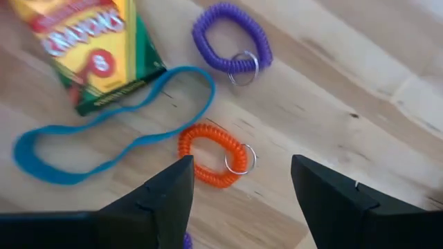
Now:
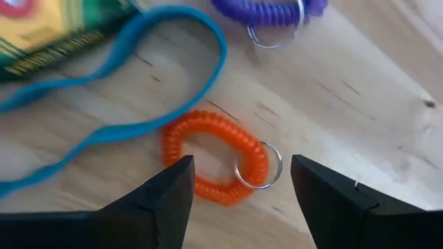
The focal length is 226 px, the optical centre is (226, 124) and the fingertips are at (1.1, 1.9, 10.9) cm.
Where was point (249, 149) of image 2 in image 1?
[234, 148]
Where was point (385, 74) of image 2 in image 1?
[321, 97]
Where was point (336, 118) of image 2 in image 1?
[292, 127]
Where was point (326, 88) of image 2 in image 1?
[282, 108]
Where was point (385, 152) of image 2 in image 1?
[330, 149]
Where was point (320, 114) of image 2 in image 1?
[281, 124]
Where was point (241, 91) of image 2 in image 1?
[227, 111]
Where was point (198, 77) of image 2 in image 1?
[199, 103]
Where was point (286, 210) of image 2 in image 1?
[265, 194]
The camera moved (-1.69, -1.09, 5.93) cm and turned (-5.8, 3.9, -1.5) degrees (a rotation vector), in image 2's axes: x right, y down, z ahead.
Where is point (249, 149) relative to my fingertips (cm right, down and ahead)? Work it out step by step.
Same point in image 1: (234, 148)
Lens distortion: small
Without the rotation = (234, 148) rotated by (5.8, -3.9, 1.5) degrees = (218, 125)
Disparity in x = 218 − 249 = -31 px
Pixels from centre = 218 − 226 = -8 px
Depth = (focal length × move right − pixels from centre × move ahead) ÷ disparity = (226 × (-1.69) − (-8) × 5.93) ÷ (-31) = (-381.94 − (-47.44)) ÷ (-31) = -334.5 ÷ (-31) = 10.8 cm
Right of the camera = (x − centre x) × depth ÷ focal length = (249 − 226) × 10.8 ÷ 226 = 1.1 cm
Down from the camera = (y − centre y) × depth ÷ focal length = (149 − 124) × 10.8 ÷ 226 = 1.2 cm
From the fingertips = (right, down, depth) − fingertips = (1.1, 1.2, 10.8) − (1.1, 1.9, 10.9) = (0.0, -0.7, -0.1) cm
Between the fingers? yes
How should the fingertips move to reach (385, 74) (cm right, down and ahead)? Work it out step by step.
Same point in image 1: (321, 97)
Lens distortion: small
Without the rotation = (321, 97) rotated by (5.8, -3.9, 1.5) degrees = (306, 77)
Disparity in x = 306 − 385 = -79 px
Pixels from centre = 306 − 226 = 80 px
Depth = (focal length × move right − pixels from centre × move ahead) ÷ disparity = (226 × (-1.69) − 80 × 5.93) ÷ (-79) = (-381.94 − 474.4) ÷ (-79) = -856.34 ÷ (-79) = 10.8 cm
Right of the camera = (x − centre x) × depth ÷ focal length = (385 − 226) × 10.8 ÷ 226 = 7.6 cm
Down from the camera = (y − centre y) × depth ÷ focal length = (74 − 124) × 10.8 ÷ 226 = -2.4 cm
From the fingertips = (right, down, depth) − fingertips = (7.6, -2.4, 10.8) − (1.1, 1.9, 10.9) = (6.5, -4.3, -0.1) cm
Between the fingers? no
